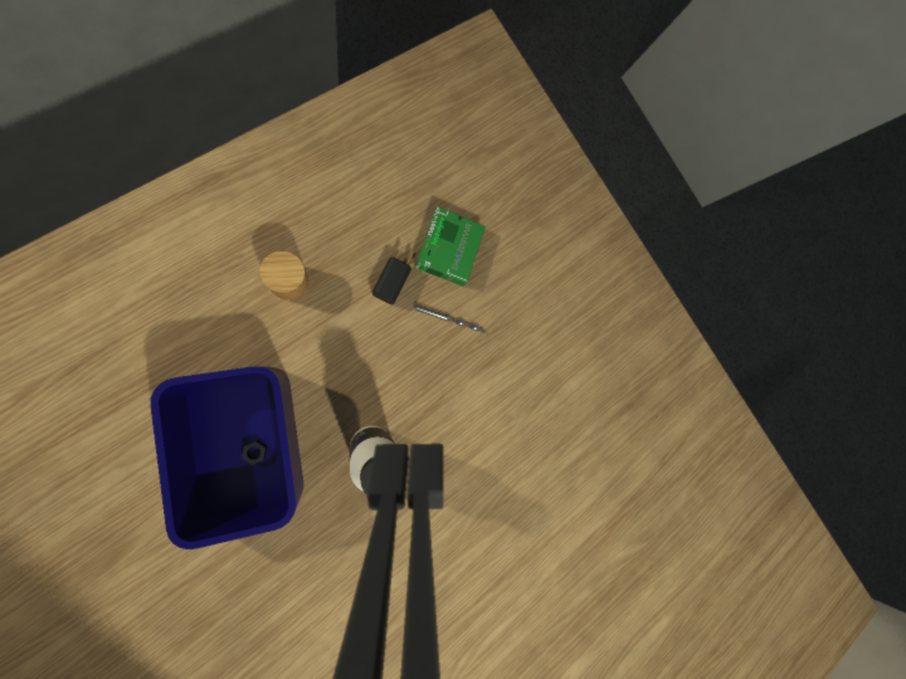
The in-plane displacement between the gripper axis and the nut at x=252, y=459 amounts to 176 millimeters left and 213 millimeters down.
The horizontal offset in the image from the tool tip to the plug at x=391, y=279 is 43 millimeters left.
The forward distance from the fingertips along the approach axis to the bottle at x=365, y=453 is 152 millimeters.
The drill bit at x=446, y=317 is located 345 millimeters from the end effector's fingertips.
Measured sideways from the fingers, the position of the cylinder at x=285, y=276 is 138 millimeters left.
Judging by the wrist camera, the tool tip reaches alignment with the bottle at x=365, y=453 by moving down.
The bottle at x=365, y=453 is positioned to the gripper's left.
